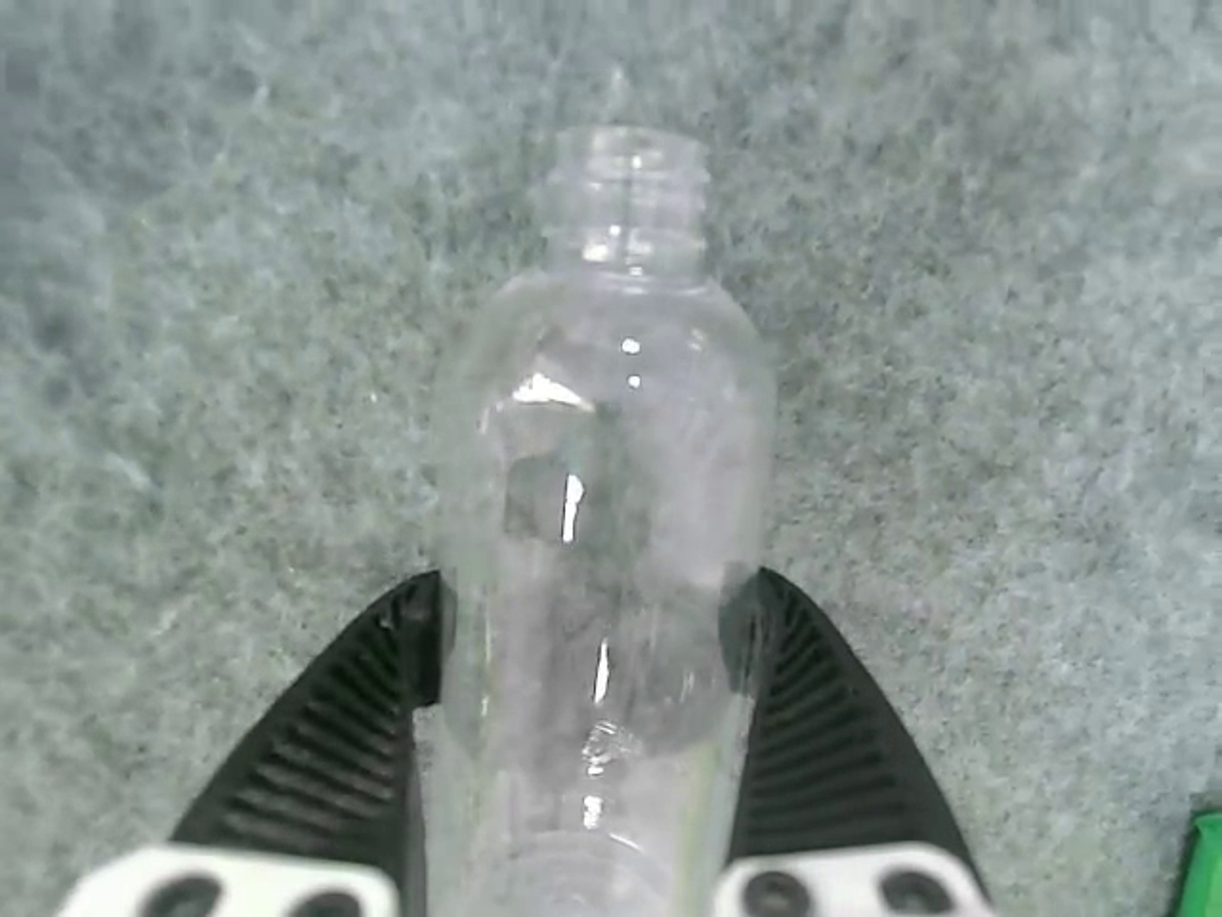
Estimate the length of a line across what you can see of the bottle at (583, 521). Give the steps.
Actual span ≈ 4.9 cm
Edges: (440, 519), (762, 525)
Span in the image = √((762 − 440)² + (525 − 519)²) = 322 px
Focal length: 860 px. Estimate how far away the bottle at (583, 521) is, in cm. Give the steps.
Distance from the camera = focal length × actual span / span in the image = 860 × 4.9 / 322 = 13.1 cm
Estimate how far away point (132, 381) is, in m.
0.116
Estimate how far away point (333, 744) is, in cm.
9.1
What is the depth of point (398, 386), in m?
0.123
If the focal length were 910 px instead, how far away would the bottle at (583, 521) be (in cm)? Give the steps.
Distance from the camera = focal length × actual span / span in the image = 910 × 4.9 / 322 = 13.8 cm
